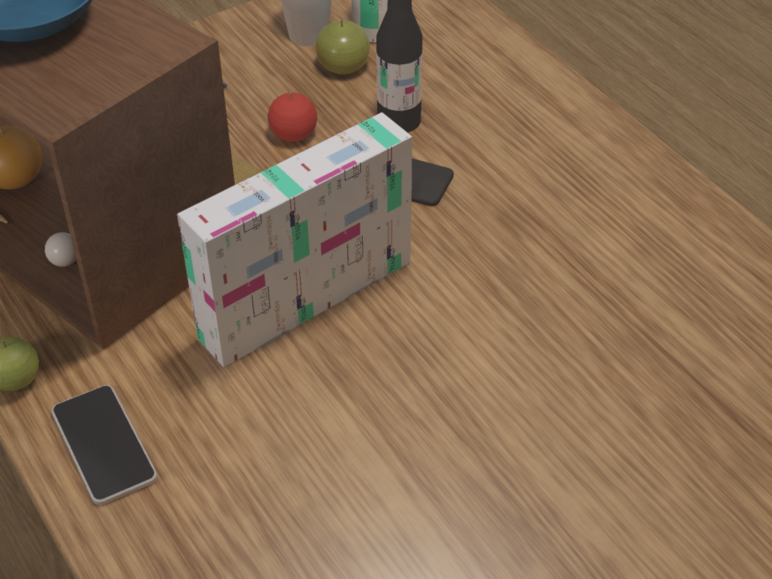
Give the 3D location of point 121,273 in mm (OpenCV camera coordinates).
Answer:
(-296, -18, 1454)

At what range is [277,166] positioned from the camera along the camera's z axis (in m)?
1.416

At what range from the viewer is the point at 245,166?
1.717m

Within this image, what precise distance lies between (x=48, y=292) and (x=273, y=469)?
14.80 inches

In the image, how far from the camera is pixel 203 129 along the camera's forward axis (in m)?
1.443

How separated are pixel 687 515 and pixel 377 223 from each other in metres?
0.475

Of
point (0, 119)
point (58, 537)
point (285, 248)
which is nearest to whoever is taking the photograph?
point (58, 537)

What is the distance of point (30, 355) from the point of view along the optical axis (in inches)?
56.56

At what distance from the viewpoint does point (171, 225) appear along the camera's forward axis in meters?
1.483

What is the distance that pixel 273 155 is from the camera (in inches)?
68.32

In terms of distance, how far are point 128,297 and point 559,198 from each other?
1.853 ft

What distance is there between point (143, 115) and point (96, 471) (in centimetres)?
37.7

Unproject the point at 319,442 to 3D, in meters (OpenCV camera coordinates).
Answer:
(-0.072, 0.166, 1.408)

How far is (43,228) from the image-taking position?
1.623 m

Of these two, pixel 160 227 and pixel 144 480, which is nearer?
pixel 144 480

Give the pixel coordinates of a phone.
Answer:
(104, 445)

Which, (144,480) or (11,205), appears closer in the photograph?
(144,480)

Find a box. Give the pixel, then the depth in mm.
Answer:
(298,237), 1429 mm

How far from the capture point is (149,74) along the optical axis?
4.428 feet
